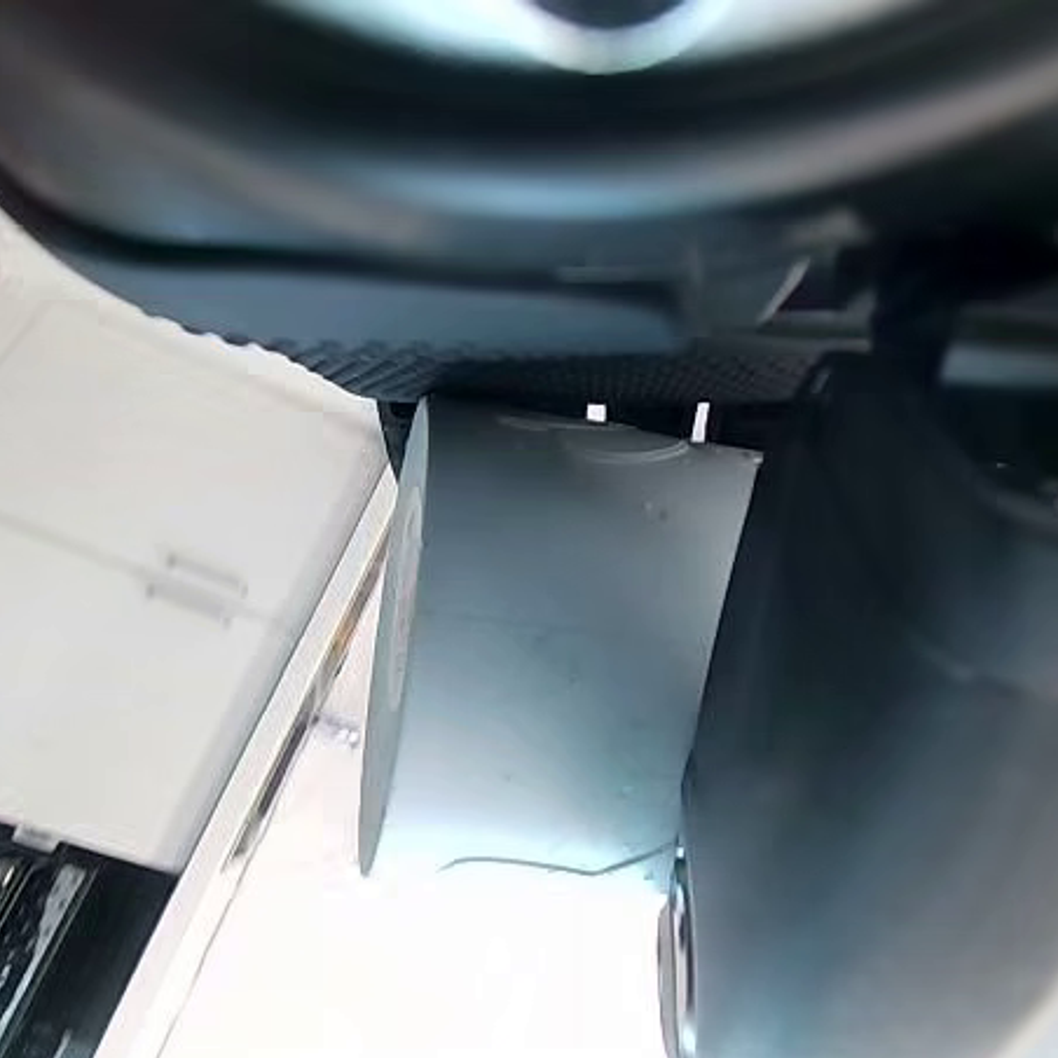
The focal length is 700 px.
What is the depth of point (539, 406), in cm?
9.4
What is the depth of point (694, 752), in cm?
7.7
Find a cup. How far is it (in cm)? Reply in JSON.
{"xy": [551, 668], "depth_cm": 8.0}
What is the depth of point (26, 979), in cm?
97.6
